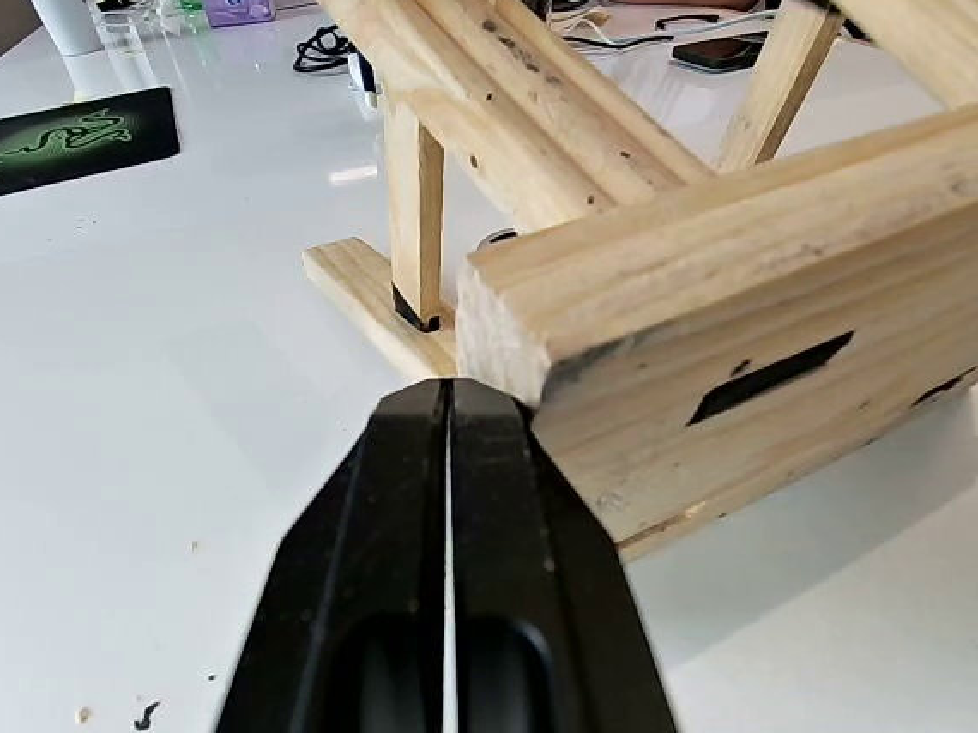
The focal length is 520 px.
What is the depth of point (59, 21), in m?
0.844
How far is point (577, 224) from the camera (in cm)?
9.1
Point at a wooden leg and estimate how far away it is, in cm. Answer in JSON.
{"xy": [805, 28], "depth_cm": 19.8}
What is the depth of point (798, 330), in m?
0.100
